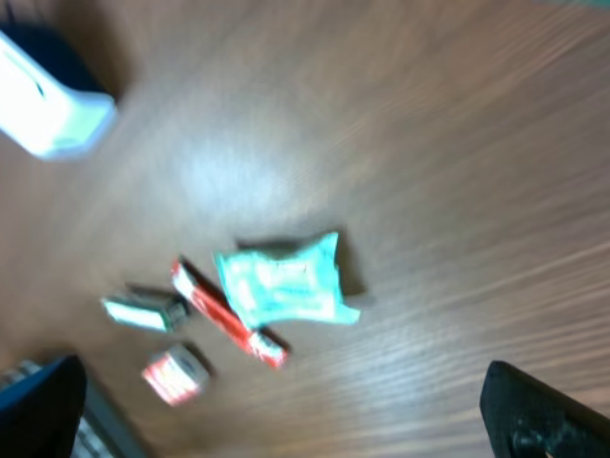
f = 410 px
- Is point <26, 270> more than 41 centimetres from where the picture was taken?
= Yes
